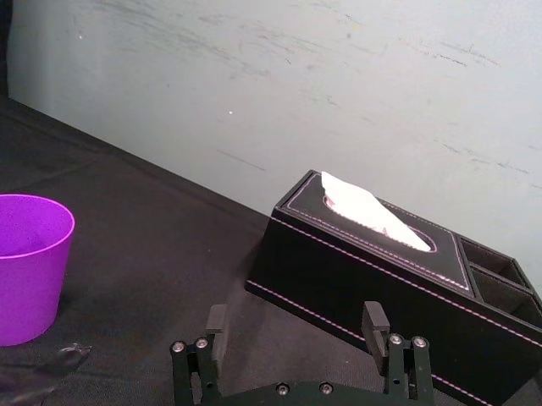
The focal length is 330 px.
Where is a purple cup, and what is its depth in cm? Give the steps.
Pixel: (36, 224)
Endpoints: (37, 196), (37, 336)
Size in pixels = 336 - 196 = 140 px
Actual size ≈ 9.2 cm
Distance from the camera = focal length * actual size / size in pixels = 330 * 9.2 / 140 = 21.7 cm
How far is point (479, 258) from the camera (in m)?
0.357
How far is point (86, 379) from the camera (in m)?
0.208
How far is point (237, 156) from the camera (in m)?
0.724
